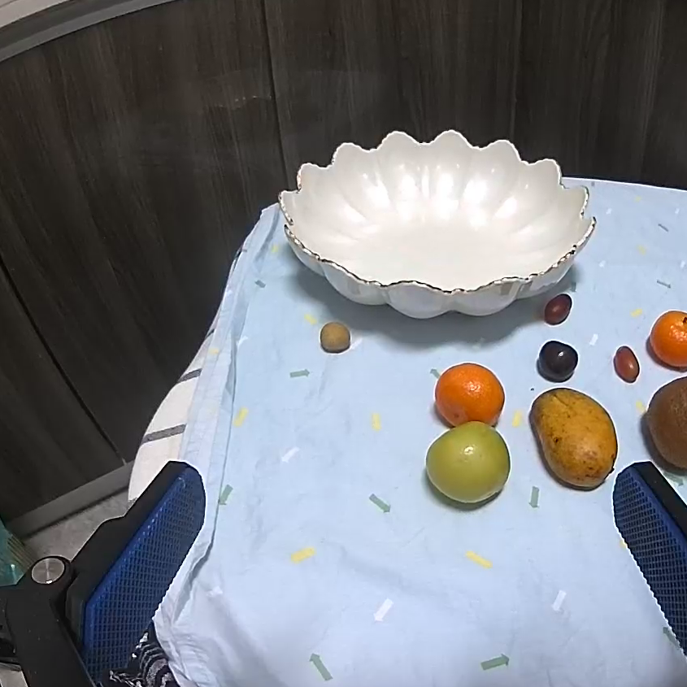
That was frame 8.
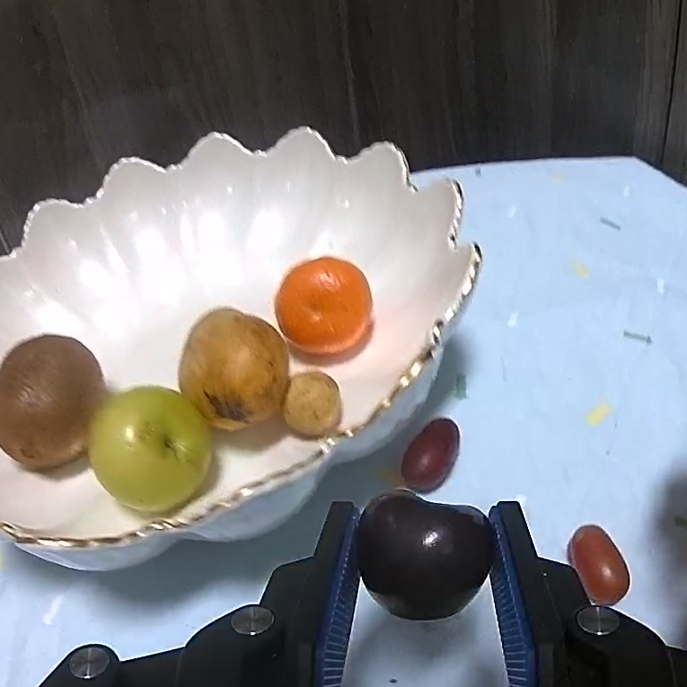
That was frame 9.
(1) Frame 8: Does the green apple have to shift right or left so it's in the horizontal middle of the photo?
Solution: left
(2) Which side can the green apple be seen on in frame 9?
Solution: left
